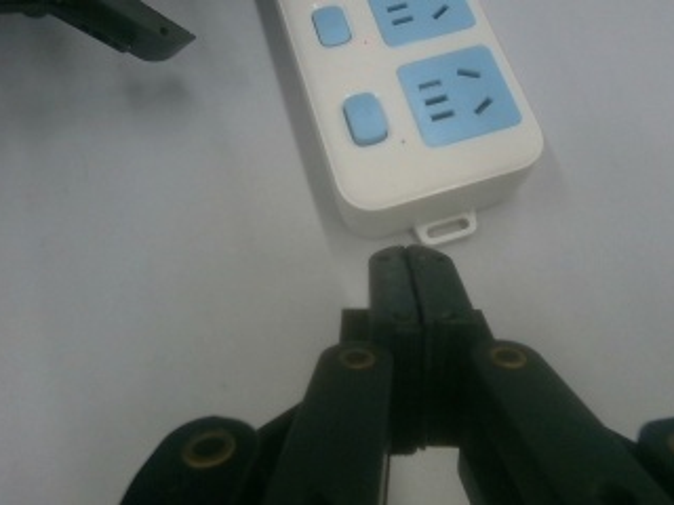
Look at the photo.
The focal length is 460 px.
At which pixel can you see the power strip, and how far away, in centimetres? Answer 'N/A' if you can't see it.
Answer: 415,104, 15.4 cm
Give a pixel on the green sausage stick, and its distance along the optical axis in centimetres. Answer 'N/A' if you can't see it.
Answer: N/A
